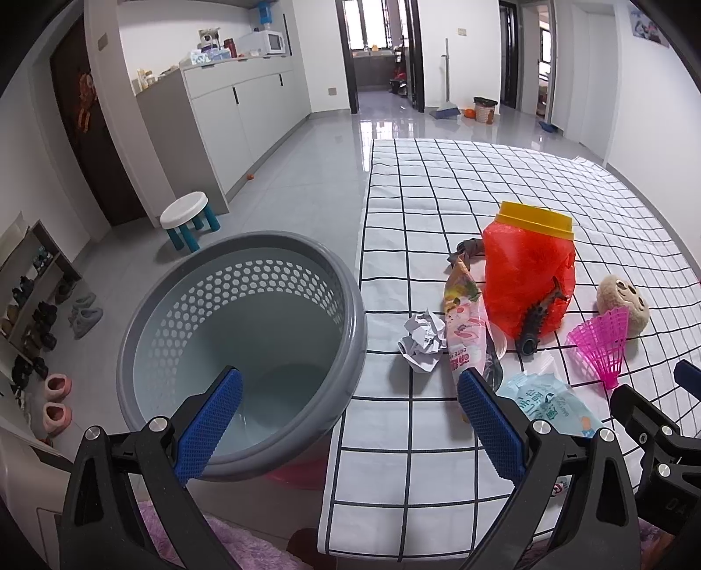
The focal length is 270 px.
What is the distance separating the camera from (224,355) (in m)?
0.37

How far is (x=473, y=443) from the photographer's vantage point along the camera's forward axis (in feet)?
0.49

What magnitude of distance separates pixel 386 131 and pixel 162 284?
2261mm

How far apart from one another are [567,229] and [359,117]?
2878mm

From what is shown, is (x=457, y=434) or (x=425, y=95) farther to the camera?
(x=425, y=95)

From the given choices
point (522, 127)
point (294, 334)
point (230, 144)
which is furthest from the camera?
point (522, 127)

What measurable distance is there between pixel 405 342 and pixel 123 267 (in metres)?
1.68

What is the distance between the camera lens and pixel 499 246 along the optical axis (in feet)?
0.60

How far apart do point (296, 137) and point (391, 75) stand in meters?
3.04

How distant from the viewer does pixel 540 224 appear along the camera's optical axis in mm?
163

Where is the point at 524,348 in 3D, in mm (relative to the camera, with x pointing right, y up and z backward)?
(140, -44, -182)

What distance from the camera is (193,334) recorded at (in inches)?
12.59

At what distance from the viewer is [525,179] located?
1.269 feet

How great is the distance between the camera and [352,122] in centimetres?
225.1

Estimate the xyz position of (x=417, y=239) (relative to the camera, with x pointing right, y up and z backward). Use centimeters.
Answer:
(7.4, 6.0, -29.0)

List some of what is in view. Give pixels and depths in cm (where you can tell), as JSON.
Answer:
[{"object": "pink snack wrapper", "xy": [465, 333], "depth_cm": 17.6}, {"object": "white stool", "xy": [186, 215], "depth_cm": 97.1}, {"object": "crumpled paper ball", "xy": [422, 341], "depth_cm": 18.2}, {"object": "shoe rack", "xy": [31, 298]}, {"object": "grey perforated bin", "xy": [246, 351], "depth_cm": 39.9}]

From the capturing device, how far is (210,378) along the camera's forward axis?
34.7cm

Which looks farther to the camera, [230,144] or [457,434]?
[230,144]
